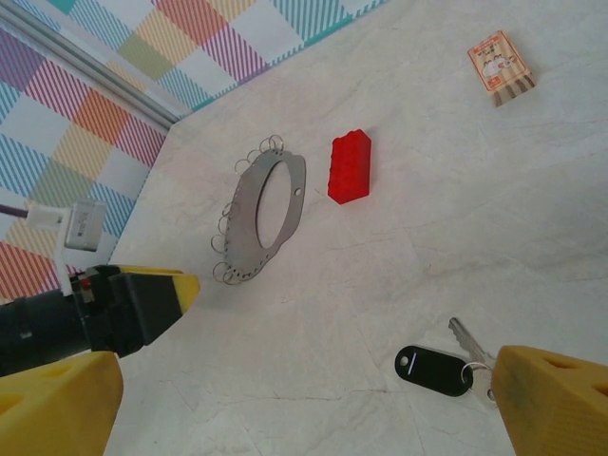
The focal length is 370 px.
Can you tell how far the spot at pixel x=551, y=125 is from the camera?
I'd estimate 24.2 centimetres.
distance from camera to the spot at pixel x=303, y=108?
Somewhere near 46.7 centimetres.
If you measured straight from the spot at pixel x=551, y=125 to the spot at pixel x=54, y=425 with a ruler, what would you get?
About 29.2 centimetres.
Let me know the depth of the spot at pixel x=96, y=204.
About 30.2 centimetres from the camera.
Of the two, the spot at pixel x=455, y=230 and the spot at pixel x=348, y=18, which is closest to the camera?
The spot at pixel x=455, y=230 is nearer.
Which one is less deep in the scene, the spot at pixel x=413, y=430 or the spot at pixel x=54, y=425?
The spot at pixel x=54, y=425 is closer to the camera.
